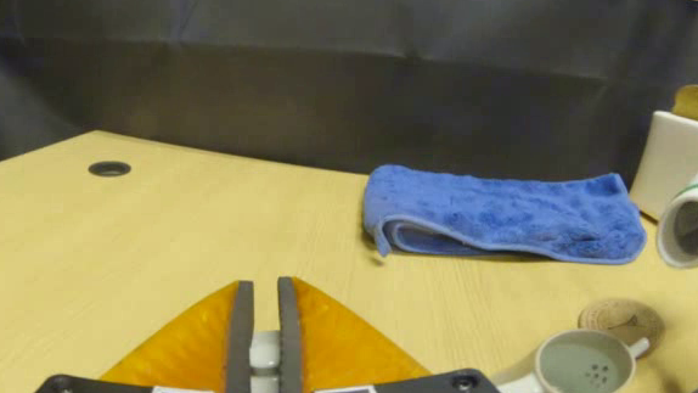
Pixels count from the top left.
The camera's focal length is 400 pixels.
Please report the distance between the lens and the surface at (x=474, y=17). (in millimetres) 497 millimetres.
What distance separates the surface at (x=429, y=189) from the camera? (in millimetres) Approximately 494 millimetres.
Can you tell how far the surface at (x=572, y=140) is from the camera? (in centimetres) 57.1 centimetres or so.
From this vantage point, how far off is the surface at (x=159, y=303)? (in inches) It's roughly 10.1 inches from the lens.
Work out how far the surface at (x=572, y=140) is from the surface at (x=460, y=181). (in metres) Straight line: 0.229 metres.
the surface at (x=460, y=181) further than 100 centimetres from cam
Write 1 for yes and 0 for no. 0
